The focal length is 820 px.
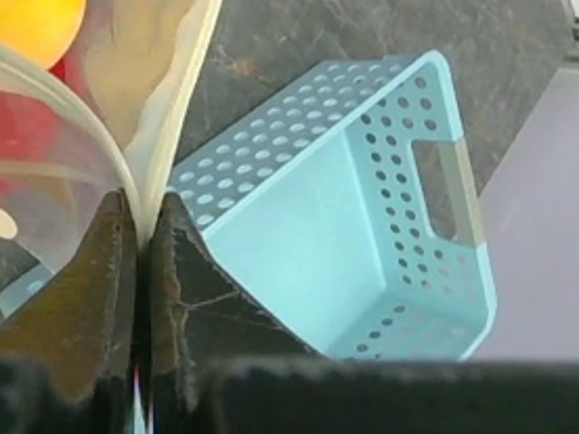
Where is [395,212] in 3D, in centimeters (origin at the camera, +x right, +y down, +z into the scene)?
(7.0, -0.4, 58.4)

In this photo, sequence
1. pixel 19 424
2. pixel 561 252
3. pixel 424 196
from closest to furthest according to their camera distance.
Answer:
pixel 19 424, pixel 424 196, pixel 561 252

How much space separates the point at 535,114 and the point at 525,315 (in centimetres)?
20.8

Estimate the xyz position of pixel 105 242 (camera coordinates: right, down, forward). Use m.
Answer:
(-0.026, 0.004, 0.114)

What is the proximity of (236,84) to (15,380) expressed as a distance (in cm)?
46.3

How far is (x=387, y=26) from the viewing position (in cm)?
58.5

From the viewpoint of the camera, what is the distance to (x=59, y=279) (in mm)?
99

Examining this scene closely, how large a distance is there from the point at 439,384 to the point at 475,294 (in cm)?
56.0

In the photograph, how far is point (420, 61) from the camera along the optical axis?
477 millimetres

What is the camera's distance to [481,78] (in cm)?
68.9

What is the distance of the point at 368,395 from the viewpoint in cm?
3.6

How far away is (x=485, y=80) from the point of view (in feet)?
2.277

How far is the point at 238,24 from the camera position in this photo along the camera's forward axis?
48.2 centimetres

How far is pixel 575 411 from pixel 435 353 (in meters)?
0.549

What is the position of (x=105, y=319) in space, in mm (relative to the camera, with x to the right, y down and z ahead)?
(-20, 11, 88)

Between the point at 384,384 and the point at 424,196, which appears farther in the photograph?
the point at 424,196

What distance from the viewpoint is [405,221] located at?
58.4 cm

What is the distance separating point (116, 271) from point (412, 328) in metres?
0.513

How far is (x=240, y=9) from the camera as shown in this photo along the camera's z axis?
48.1cm

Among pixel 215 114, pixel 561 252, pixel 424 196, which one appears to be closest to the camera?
pixel 215 114

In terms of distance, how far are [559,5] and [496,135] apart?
0.471ft

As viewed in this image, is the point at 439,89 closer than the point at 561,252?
Yes

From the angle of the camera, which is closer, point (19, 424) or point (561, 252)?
point (19, 424)
